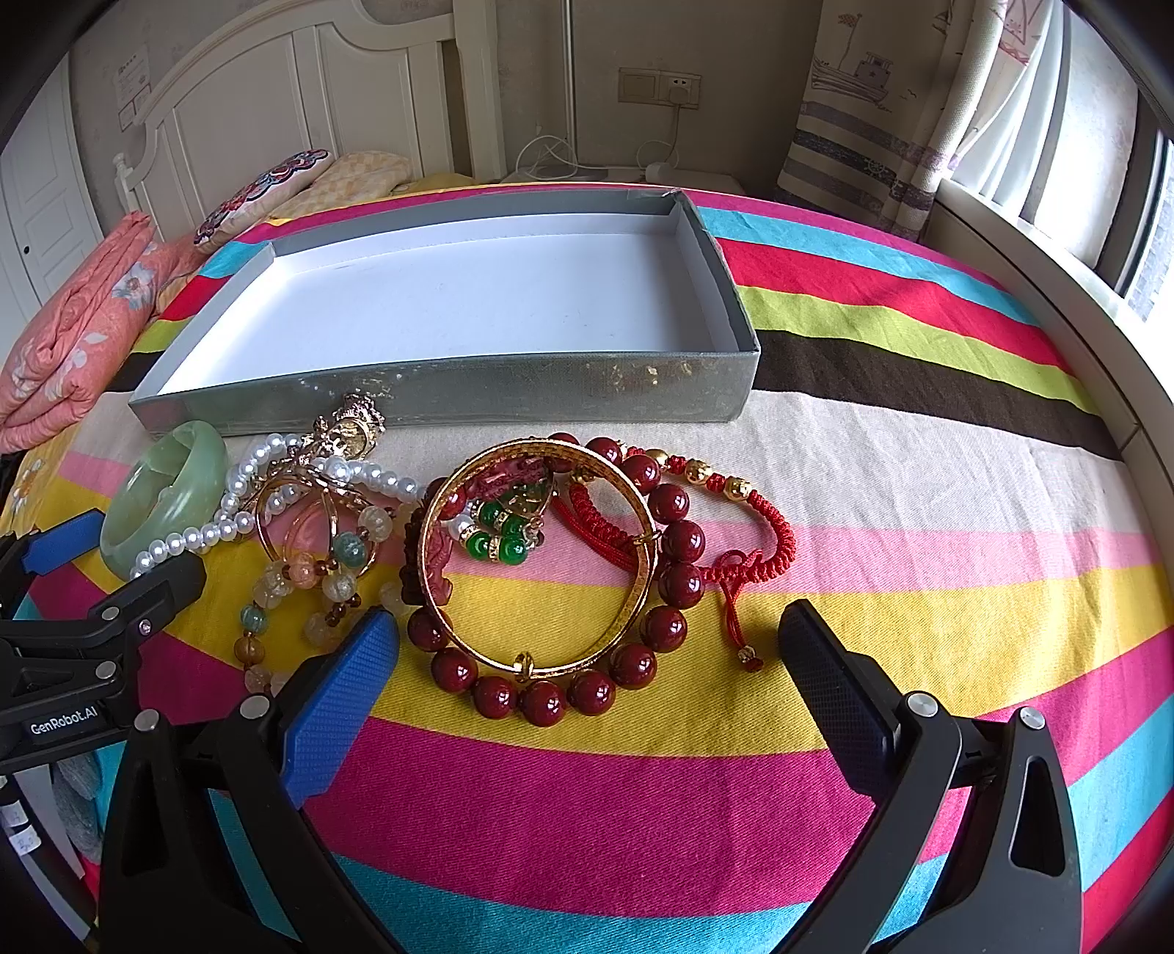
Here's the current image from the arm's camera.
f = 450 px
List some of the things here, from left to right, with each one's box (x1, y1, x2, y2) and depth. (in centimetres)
gray box: [130, 186, 759, 435]; 19.9 cm
pearl necklace: [131, 433, 421, 579]; 12.0 cm
multicolored bead bracelet: [222, 393, 420, 693]; 12.6 cm
patterned pillow: [269, 150, 412, 220]; 69.7 cm
red braided bracelet: [553, 438, 796, 671]; 11.7 cm

